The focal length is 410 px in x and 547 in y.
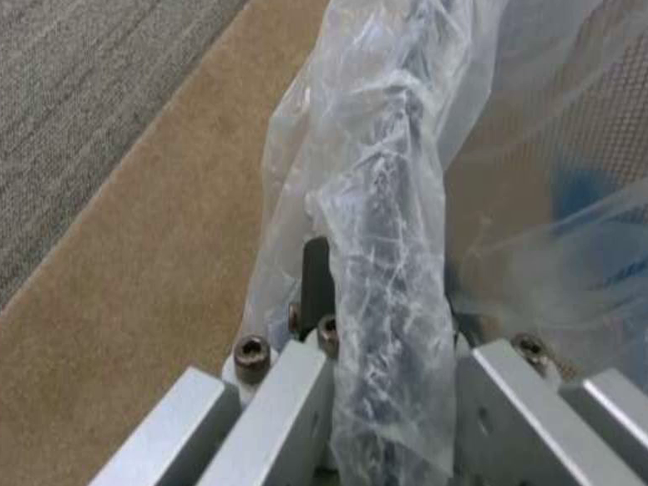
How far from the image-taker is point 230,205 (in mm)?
523

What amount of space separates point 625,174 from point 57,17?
25.29 inches

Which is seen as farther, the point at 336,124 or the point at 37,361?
the point at 37,361

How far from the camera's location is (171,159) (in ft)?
1.698

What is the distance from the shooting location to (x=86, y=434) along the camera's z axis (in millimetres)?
390

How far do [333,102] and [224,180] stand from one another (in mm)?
436

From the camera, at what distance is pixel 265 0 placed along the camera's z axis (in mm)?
672

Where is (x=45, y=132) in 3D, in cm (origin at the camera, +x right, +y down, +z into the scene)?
(-33.3, -10.0, 48.1)

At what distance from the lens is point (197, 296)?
1.540ft

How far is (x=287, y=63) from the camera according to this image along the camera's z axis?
0.640m

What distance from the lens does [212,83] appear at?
0.578 metres

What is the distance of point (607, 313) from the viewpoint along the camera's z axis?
0.219 metres

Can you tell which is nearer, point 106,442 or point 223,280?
point 106,442

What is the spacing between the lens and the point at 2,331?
395mm

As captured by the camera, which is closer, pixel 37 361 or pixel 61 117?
pixel 37 361

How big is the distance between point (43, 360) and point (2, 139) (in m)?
0.210

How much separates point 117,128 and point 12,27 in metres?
0.168

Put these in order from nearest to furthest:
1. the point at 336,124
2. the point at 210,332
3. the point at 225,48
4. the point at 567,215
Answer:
the point at 336,124 → the point at 567,215 → the point at 210,332 → the point at 225,48

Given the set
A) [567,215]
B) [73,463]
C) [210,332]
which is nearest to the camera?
[567,215]

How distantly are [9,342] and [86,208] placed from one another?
0.128 meters

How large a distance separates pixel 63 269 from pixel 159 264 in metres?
0.097

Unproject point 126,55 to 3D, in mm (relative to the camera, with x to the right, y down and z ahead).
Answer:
(-271, -193, 552)

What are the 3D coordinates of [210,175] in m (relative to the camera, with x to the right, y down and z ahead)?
(-0.147, -0.066, 0.528)
